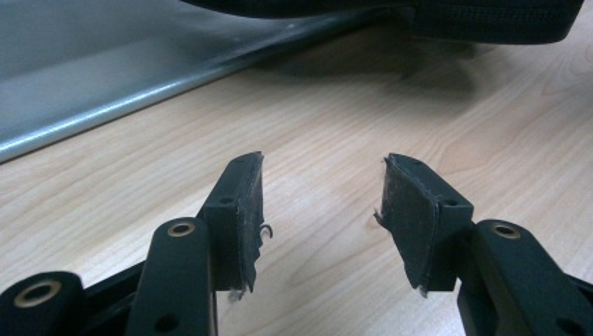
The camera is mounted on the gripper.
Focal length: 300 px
### Distance of the shoe sole at [491, 21] relative to the surface at [265, 198]?
14.9 cm.

### Is the shoe sole at [491, 21] more than 34 cm from where the picture was taken? Return a boolean.
False

### How far is the surface at [472, 214] away from the surface at [513, 149]?
16.2 cm.

### I want to know how far the surface at [330, 185] is from the surface at [493, 144].
11.5 cm.

### Are the camera and the surface at [513, 149] separated by more than 14 cm? Return a boolean.
True

### How long would a straight line from the surface at [171, 118] to the surface at [87, 259] be?
10.1 cm.

### What distance is the surface at [330, 185] from the camera at?
17.6 cm.

